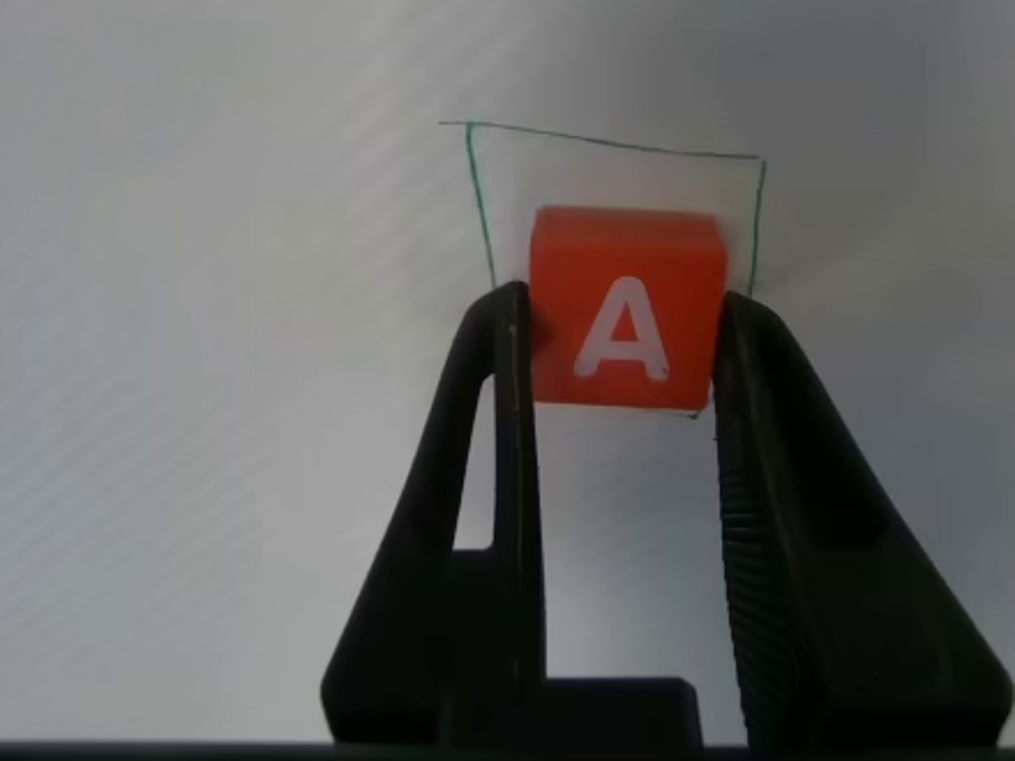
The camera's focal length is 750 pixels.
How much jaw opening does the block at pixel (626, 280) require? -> 2.9 centimetres.
